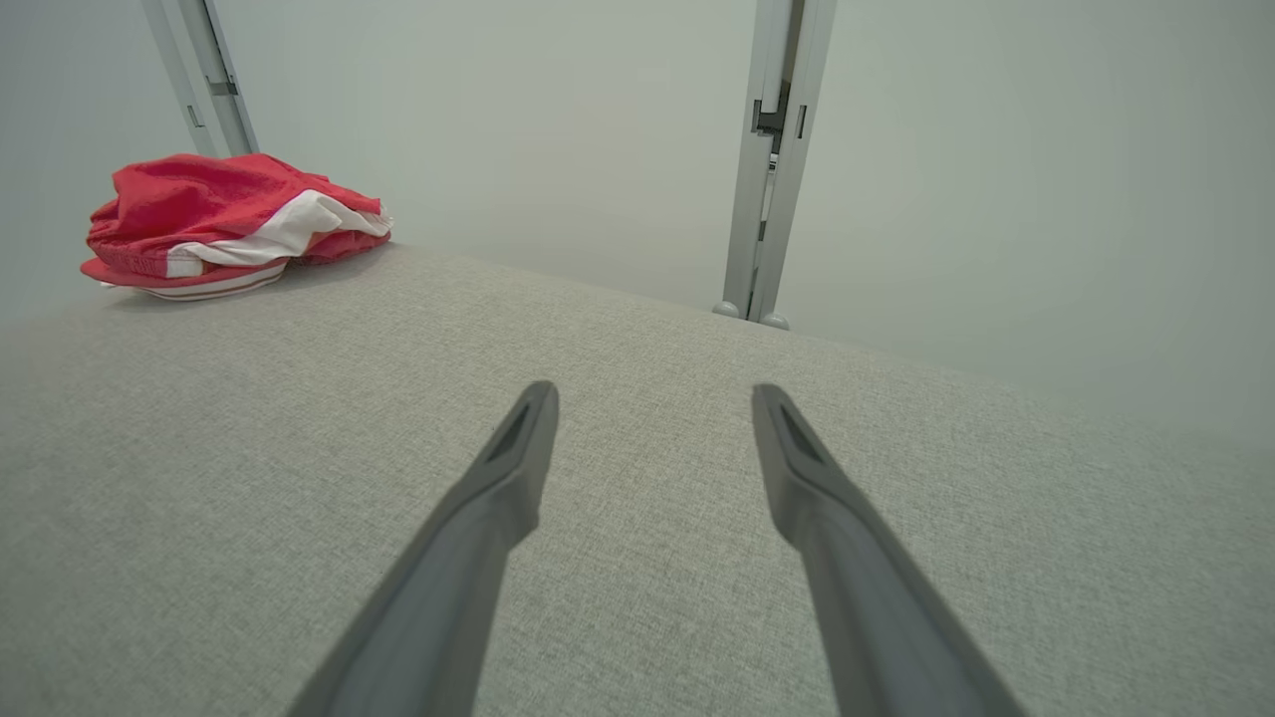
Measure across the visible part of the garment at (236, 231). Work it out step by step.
Real size ≈ 10.7 cm
Opposite edges: (235, 157), (237, 292)
Size in the image = sqrt((237 - 235)^2 + (292 - 157)^2) = 135 px
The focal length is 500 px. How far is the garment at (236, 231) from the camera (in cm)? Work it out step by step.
Depth = focal length * real size / size in the image = 500 * 10.7 / 135 = 39.6 cm
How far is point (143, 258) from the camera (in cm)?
35.4
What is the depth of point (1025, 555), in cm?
20.8
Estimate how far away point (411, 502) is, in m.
0.22
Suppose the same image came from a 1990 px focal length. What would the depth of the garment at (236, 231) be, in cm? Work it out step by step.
Depth = focal length * real size / size in the image = 1990 * 10.7 / 135 = 157.7 cm
